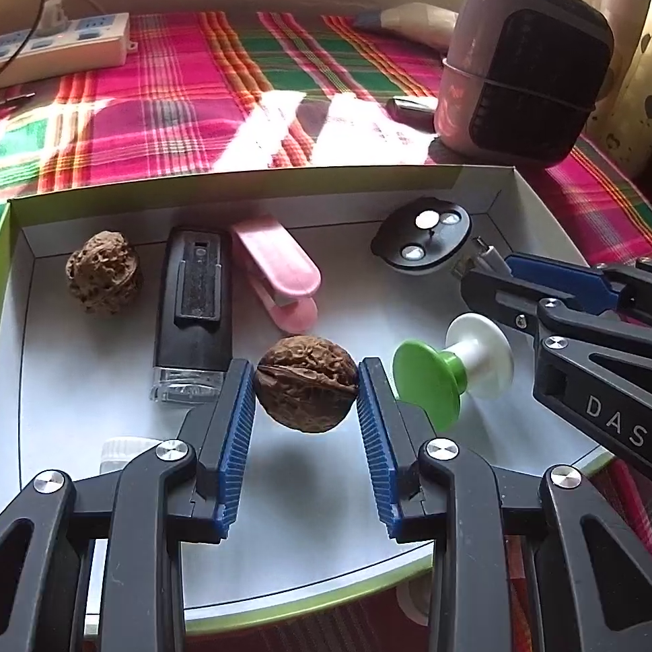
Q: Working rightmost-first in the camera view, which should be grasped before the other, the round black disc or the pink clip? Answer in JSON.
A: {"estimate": "the round black disc"}
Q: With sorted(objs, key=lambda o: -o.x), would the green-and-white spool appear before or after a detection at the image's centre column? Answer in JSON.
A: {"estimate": "before"}
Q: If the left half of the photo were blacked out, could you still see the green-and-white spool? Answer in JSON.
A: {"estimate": "yes"}
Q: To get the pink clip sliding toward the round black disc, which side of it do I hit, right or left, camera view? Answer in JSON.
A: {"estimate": "left"}
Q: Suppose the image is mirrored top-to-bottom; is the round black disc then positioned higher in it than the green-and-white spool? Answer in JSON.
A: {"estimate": "no"}
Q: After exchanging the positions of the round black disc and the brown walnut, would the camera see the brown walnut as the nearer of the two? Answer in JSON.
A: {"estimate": "no"}
